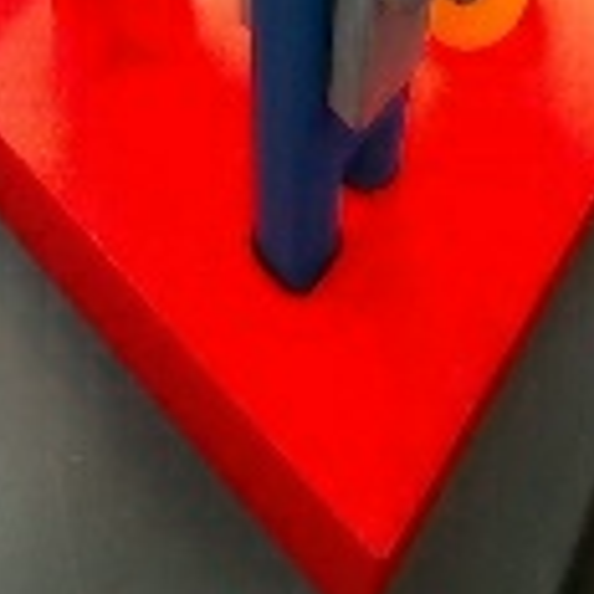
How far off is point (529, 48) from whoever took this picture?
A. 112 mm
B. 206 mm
B
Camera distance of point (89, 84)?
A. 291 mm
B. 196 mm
B
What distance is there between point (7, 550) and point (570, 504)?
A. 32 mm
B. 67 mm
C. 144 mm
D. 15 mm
C
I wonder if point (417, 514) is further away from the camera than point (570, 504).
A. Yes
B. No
B
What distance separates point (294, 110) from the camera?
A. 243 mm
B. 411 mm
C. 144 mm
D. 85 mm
C
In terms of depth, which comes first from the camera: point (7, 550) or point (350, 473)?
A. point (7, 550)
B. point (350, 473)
B
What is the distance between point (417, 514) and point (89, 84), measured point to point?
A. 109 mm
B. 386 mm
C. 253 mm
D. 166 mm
A
